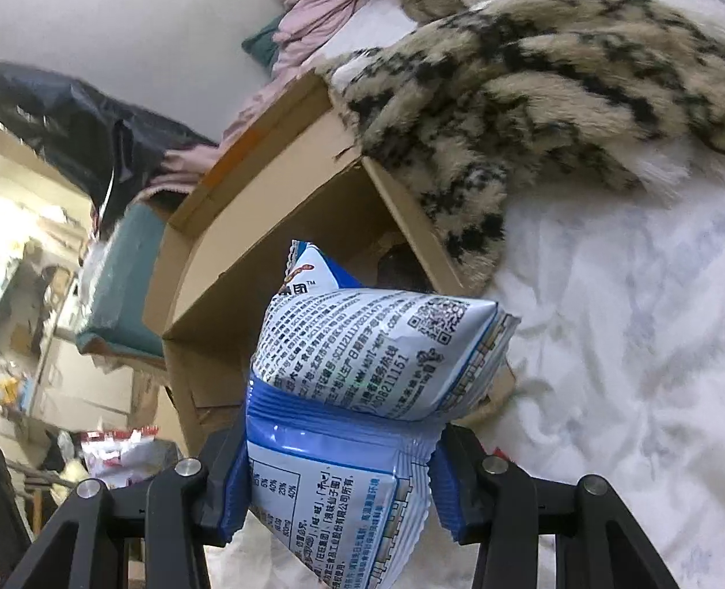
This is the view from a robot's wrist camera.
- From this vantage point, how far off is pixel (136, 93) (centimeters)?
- 115.6cm, roughly.
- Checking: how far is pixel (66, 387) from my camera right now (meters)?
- Around 1.836m.
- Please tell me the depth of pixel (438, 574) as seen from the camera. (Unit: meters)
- That's 0.203m.
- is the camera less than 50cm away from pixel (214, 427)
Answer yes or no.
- Yes
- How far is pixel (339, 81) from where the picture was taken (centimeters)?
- I'd say 34.0cm.
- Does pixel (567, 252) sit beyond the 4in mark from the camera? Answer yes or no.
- Yes
